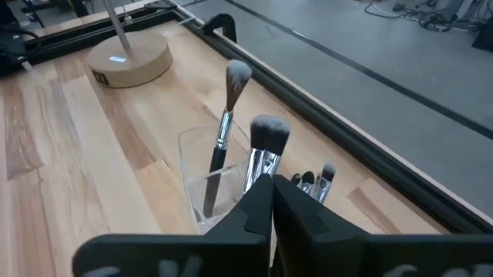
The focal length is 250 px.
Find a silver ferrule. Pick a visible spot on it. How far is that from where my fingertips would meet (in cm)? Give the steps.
Where the fingertips would meet: pixel (271, 182), depth ≈ 10.9 cm
Silver ferrule: pixel (226, 119), depth ≈ 23.1 cm
Forward = object depth - fingertip depth = 23.1 - 10.9 = 12.2 cm
Right of the fingertips ≈ -2.9 cm
Down from the fingertips ≈ -3.7 cm
Straight-line distance = √(forward² + right² + down²) = √(12.2² + (-2.9)² + (-3.7)²) = 13.1 cm
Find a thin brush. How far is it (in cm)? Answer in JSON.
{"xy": [259, 123], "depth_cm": 19.2}
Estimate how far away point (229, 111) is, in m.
0.226
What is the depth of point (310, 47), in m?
2.138
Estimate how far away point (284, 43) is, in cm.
219.8
